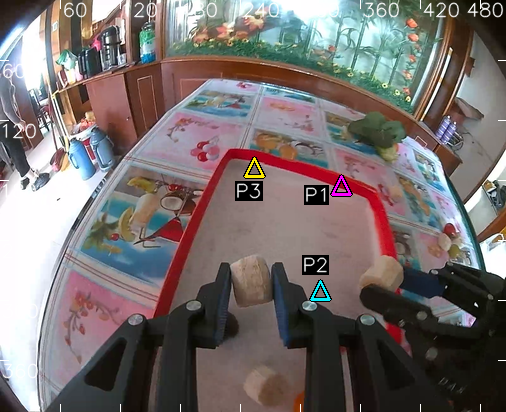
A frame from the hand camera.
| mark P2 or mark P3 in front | mark P2 |
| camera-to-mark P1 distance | 22.1 centimeters |
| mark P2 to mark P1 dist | 13.2 centimeters |
